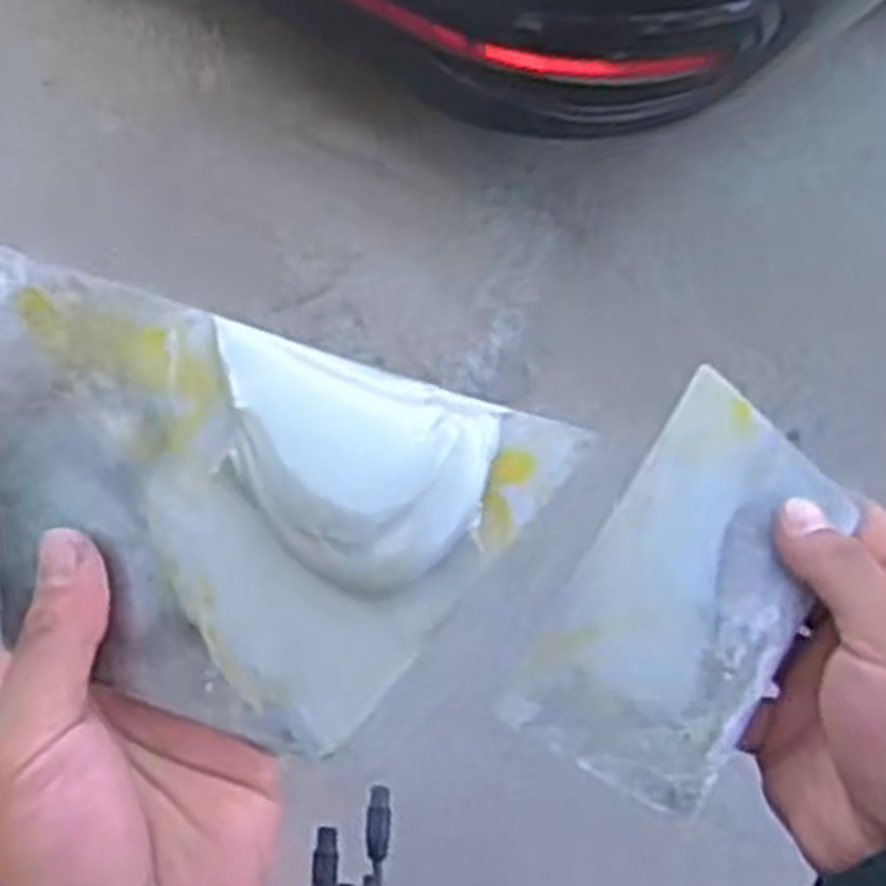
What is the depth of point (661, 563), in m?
0.44
